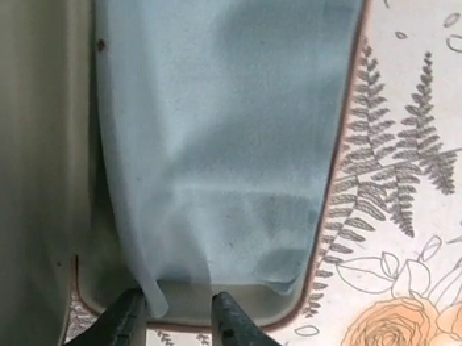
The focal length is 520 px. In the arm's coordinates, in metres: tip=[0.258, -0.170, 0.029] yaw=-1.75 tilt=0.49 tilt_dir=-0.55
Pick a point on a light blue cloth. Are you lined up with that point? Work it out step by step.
Light blue cloth: pixel (229, 11)
Going straight down, the gripper lands at: (173, 289)
Error right in the picture ~ 0.014 m
Error up in the picture ~ 0.078 m
Picture right, in the arm's axes = (cos(yaw), sin(yaw)) = (cos(-1.75), sin(-1.75)) = (-0.178, -0.984)
Picture up, in the arm's axes = (-sin(yaw), cos(yaw)) = (0.984, -0.178)
Move = error right * picture right + error up * picture up = 0.014 * (-0.178, -0.984) + 0.078 * (0.984, -0.178) = (0.074, -0.028) m
New position = tip + move = (0.258, -0.170) + (0.074, -0.028) = (0.332, -0.198) m
Distance to move = sqrt(0.074**2 + (-0.028)**2) = 0.079 m
Lined up (within 0.02 m)? 0.079 >= 0.02, so no
